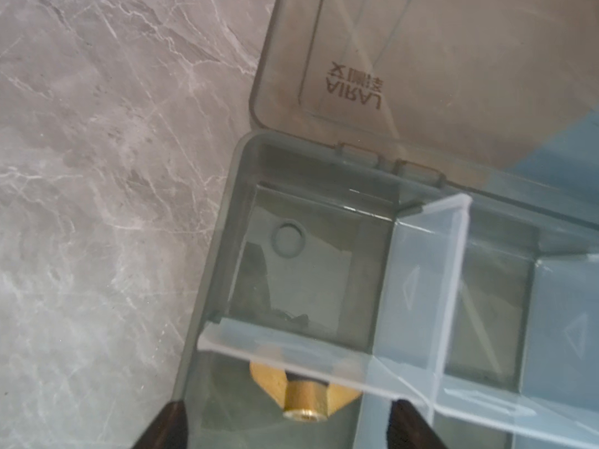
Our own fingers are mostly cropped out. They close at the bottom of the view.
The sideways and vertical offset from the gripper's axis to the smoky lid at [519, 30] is 12.6 cm right and 7.9 cm up.
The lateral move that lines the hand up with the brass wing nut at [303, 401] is 0.7 cm right.
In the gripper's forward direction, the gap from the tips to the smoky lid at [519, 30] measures 15.5 cm.
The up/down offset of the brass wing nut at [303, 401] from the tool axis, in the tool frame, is 3.9 cm down.
